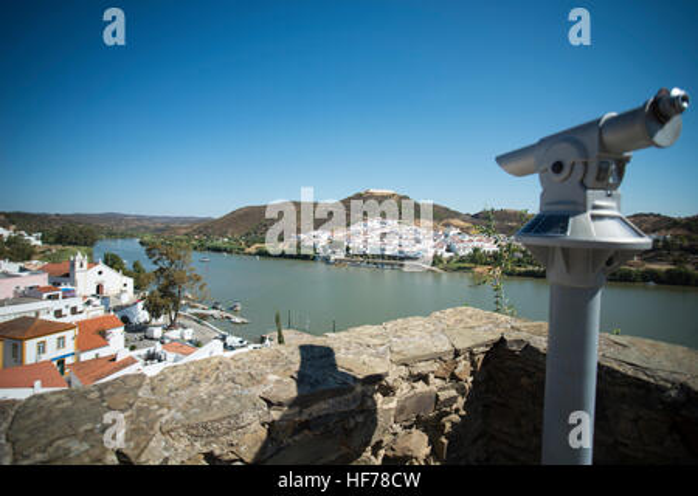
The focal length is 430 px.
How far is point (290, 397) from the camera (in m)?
1.377
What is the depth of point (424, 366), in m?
1.823
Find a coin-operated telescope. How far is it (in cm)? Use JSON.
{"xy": [583, 250], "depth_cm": 119.1}
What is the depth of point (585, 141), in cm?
115.9
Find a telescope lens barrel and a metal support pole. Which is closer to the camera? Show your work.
Telescope lens barrel: at (611, 132), depth ≈ 110.4 cm
Metal support pole: at (571, 374), depth ≈ 127.0 cm
Depths: 110.4 < 127.0
Answer: telescope lens barrel
